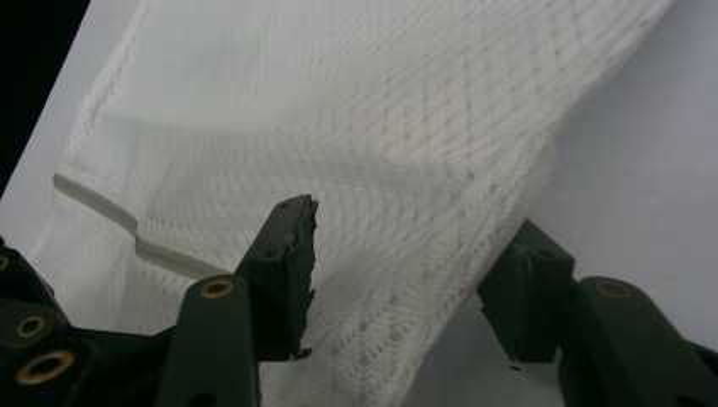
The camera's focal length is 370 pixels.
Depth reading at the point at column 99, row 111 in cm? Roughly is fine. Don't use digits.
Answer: thirty-two centimetres
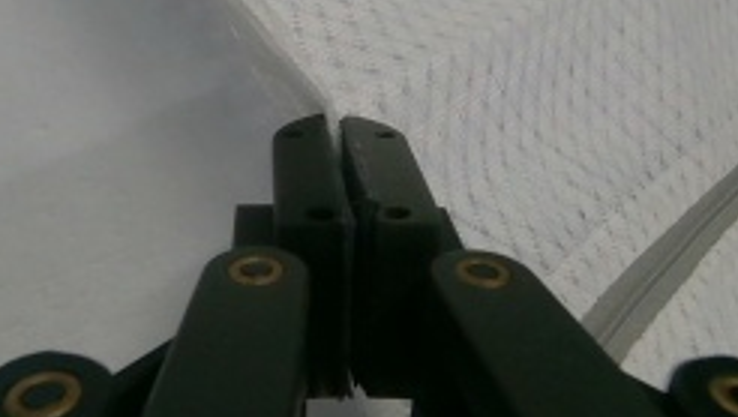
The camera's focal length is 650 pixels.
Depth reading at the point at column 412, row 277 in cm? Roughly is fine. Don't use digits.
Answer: eight centimetres
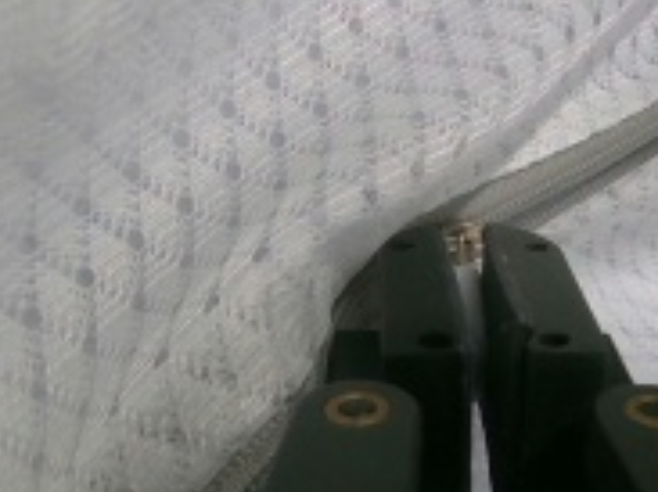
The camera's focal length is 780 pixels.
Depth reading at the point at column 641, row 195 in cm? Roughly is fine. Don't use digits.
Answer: fourteen centimetres
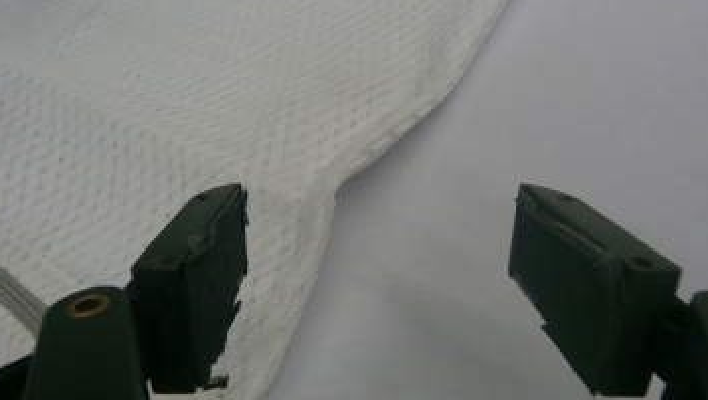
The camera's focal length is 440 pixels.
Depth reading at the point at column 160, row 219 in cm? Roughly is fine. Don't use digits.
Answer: seventeen centimetres
